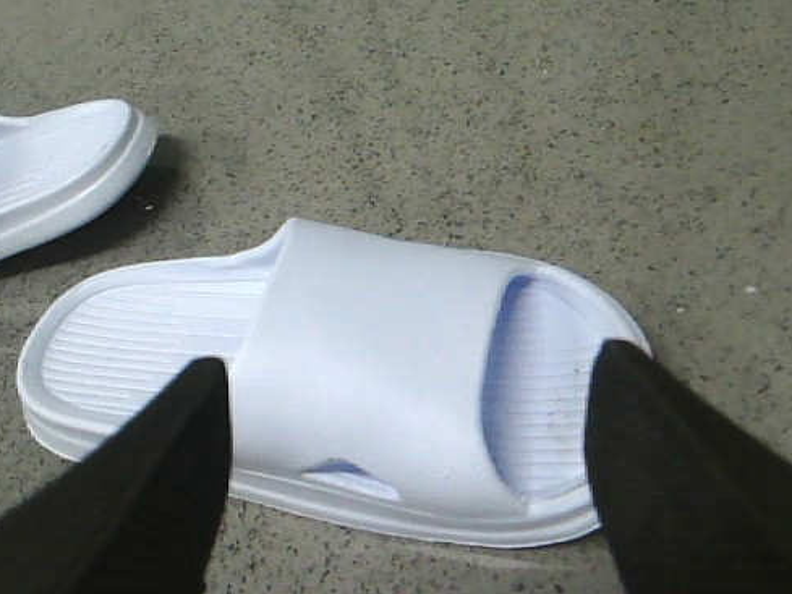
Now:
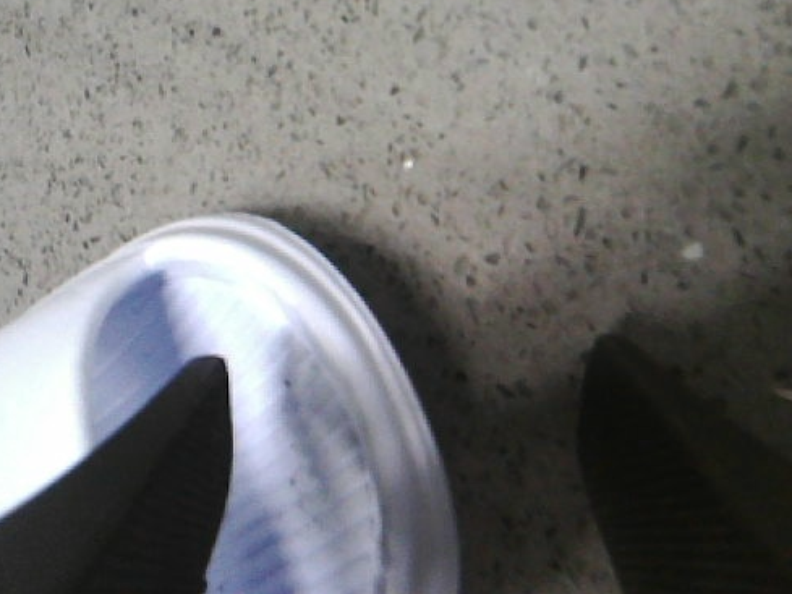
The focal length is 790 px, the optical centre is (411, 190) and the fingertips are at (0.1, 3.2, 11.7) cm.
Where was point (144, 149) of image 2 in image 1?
[517, 213]
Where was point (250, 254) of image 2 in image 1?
[599, 298]
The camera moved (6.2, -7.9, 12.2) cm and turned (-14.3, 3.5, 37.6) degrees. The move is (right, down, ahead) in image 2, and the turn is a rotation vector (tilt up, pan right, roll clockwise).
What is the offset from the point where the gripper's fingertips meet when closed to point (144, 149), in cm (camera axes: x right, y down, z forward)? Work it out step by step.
Same point in image 1: (517, 213)
Lens distortion: small
Without the rotation = (517, 213) rotated by (14.3, -3.5, -37.6) degrees = (402, -29)
Shift in x = 402 - 144 = 258 px
Pixels from centre = 402 - 411 = -9 px
Depth = (focal length · move right - pixels from centre · move ahead) / shift = (790 · 6.2 - (-9) · 12.2) / 258 = (4898 - (-109.8)) / 258 = 5007.8 / 258 = 19.4 cm
Right of the camera = (x - centre x) · depth / focal length = (144 - 411) · 19.4 / 790 = -6.6 cm
Down from the camera = (y - centre y) · depth / focal length = (149 - 190) · 19.4 / 790 = -1.0 cm
From the fingertips = (right, down, depth) - fingertips = (-6.6, -1.0, 19.4) - (0.1, 3.2, 11.7) = (-6.7, -4.2, 7.7) cm
Between the fingers? no
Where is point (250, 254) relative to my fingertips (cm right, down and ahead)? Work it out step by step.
Same point in image 1: (599, 298)
Lens distortion: small
Without the rotation = (599, 298) rotated by (14.3, -3.5, -37.6) degrees = (518, -9)
Shift in x = 518 - 250 = 268 px
Pixels from centre = 518 - 411 = 107 px
Depth = (focal length · move right - pixels from centre · move ahead) / shift = (790 · 6.2 - 107 · 12.2) / 268 = (4898 - 1305.4) / 268 = 3592.6 / 268 = 13.4 cm
Right of the camera = (x - centre x) · depth / focal length = (250 - 411) · 13.4 / 790 = -2.7 cm
Down from the camera = (y - centre y) · depth / focal length = (254 - 190) · 13.4 / 790 = 1.1 cm
From the fingertips = (right, down, depth) - fingertips = (-2.7, 1.1, 13.4) - (0.1, 3.2, 11.7) = (-2.8, -2.1, 1.7) cm
Between the fingers? no
